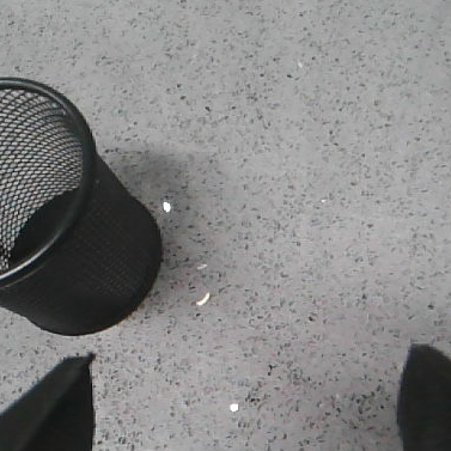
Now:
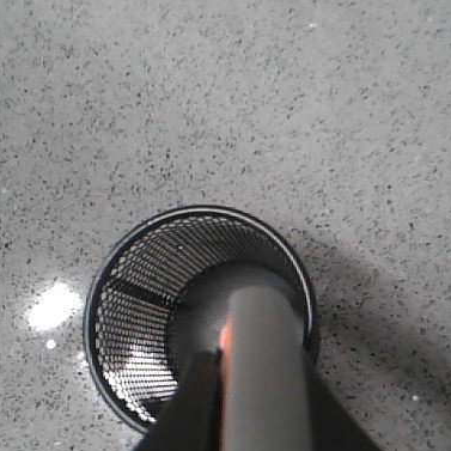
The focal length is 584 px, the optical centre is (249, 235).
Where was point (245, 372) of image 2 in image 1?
moved
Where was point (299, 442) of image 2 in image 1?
on the gripper
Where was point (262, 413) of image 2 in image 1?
moved
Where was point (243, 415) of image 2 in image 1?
moved
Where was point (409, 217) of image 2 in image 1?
[205, 103]
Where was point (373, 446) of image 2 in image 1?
on the gripper
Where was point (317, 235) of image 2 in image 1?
[129, 148]
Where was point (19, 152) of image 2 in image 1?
out of view
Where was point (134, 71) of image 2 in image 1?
out of view
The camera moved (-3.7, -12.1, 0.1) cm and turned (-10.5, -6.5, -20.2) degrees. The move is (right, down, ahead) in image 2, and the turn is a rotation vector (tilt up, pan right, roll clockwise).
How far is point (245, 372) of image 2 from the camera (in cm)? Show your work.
Same point in image 1: it moved, so can't triangulate
Depth by eye ≈ 8.7 cm
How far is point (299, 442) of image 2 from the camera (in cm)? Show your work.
Same point in image 1: it moves with the camera, so can't triangulate
Depth by eye ≈ 7.5 cm
